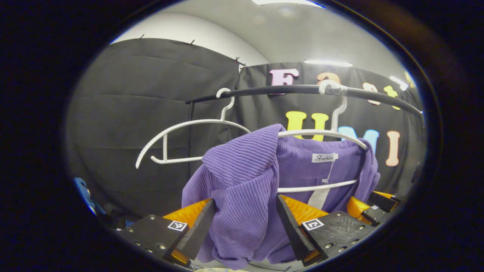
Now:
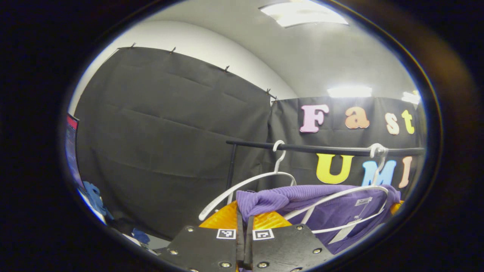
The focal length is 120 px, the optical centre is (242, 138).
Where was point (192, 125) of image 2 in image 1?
[155, 97]
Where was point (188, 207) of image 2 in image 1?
[162, 183]
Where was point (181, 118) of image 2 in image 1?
[145, 91]
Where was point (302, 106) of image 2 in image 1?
[271, 71]
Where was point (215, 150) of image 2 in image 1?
[179, 118]
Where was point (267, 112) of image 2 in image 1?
[234, 77]
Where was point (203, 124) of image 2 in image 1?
[166, 94]
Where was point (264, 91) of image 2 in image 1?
[232, 60]
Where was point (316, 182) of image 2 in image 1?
hidden
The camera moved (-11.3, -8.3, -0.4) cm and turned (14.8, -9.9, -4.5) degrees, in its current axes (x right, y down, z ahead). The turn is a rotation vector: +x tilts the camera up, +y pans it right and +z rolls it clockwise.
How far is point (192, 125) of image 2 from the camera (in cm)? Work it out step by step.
Match in image 1: (155, 97)
Lens distortion: too large to triangulate
Estimated depth ~ 84.2 cm
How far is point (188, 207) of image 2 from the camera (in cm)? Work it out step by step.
Match in image 1: (162, 183)
Lens distortion: too large to triangulate
Estimated depth ~ 73.9 cm
